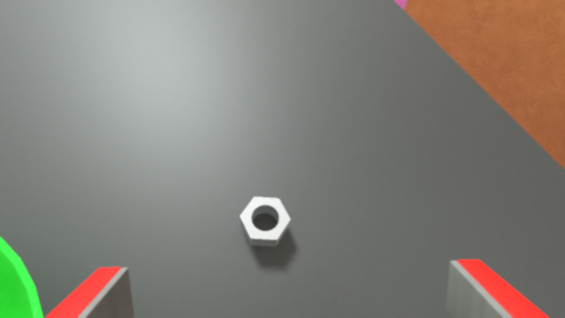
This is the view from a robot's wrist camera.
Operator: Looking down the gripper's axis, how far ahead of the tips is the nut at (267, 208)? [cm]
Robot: Something like 9.8 cm.
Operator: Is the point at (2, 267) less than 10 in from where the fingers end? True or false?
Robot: True.
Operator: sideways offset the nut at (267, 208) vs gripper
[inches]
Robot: About 0.5 in to the left.
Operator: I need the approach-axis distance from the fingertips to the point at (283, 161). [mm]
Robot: Around 131 mm to go.
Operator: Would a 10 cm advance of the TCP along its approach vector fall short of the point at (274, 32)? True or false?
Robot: True.
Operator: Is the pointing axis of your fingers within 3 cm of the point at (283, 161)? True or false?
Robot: True.
